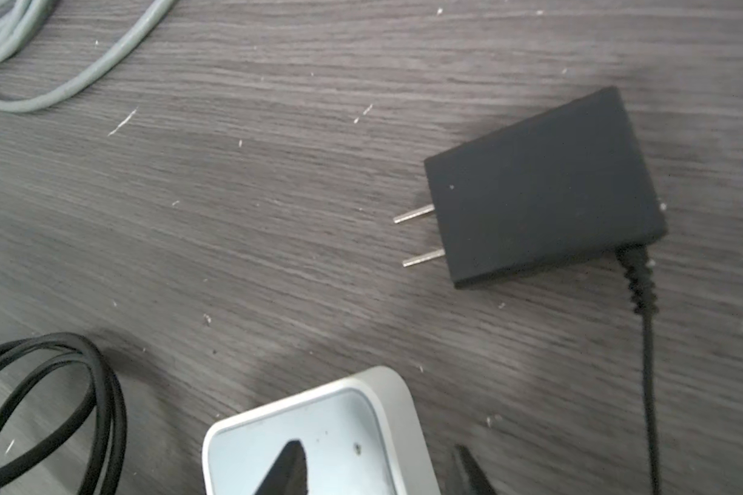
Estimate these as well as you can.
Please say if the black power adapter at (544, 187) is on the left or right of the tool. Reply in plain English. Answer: The lateral correction needed for the black power adapter at (544, 187) is to the right.
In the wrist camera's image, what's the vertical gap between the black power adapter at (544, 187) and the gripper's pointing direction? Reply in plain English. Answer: According to the wrist camera, the black power adapter at (544, 187) sits relative to the claw's center line at 5.3 cm up.
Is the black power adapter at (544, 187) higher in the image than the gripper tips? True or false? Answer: True.
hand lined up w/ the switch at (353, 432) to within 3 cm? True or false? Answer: True
